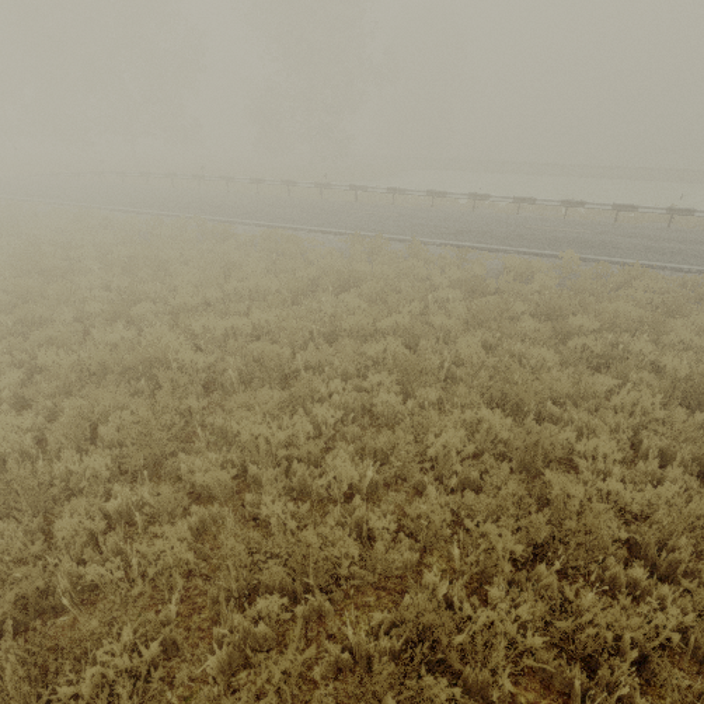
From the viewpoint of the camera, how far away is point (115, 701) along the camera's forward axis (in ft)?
9.29

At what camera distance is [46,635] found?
11.3 feet

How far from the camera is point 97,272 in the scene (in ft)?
37.6

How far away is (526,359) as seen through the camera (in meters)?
7.65

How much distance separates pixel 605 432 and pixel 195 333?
636 cm

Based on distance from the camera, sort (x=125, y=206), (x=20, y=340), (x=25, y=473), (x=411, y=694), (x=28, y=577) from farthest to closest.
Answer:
(x=125, y=206)
(x=20, y=340)
(x=25, y=473)
(x=28, y=577)
(x=411, y=694)

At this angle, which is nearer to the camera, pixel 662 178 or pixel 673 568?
pixel 673 568

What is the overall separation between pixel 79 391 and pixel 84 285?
498cm

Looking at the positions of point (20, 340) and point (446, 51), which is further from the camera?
point (446, 51)

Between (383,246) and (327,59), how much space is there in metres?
33.2

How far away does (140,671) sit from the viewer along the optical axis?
3094 millimetres

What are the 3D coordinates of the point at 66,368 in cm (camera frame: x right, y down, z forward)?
(-409, 24, 637)

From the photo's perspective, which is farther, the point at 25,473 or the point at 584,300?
the point at 584,300

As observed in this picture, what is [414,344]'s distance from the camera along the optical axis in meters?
8.38

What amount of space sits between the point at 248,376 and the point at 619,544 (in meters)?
5.40

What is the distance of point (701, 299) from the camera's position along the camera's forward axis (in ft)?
35.5

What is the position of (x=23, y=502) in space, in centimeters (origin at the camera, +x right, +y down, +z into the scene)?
(-323, 148, 428)

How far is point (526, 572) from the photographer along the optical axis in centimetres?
409

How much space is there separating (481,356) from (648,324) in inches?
156

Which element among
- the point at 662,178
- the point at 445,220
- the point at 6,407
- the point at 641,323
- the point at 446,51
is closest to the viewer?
the point at 6,407
